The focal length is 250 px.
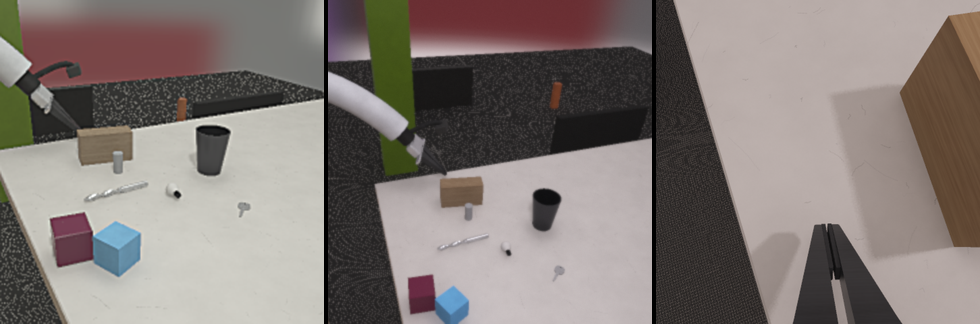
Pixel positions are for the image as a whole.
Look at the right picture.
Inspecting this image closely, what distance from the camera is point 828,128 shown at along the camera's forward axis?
0.626 feet

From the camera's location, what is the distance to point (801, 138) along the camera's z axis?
18.7 cm

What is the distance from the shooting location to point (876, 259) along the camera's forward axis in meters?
0.163

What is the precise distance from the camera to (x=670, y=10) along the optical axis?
1337 millimetres

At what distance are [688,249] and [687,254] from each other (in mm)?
20

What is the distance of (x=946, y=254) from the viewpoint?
0.547 ft

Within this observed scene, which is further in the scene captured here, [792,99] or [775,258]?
[792,99]

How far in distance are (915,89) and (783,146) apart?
0.103 meters

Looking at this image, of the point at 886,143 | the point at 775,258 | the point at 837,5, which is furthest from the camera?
the point at 837,5

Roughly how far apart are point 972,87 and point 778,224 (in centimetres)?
13.6

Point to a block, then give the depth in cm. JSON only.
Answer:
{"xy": [971, 125], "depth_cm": 13.5}

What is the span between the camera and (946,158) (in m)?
0.161

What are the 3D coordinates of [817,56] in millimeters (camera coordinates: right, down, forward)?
(-1, -90, 212)

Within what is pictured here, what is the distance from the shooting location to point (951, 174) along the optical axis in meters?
0.158

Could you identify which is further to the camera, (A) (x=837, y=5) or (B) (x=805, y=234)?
(A) (x=837, y=5)

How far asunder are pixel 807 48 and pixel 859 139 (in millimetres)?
93

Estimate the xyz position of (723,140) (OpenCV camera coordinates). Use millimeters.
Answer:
(-71, -16, 183)

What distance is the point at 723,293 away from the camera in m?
0.918
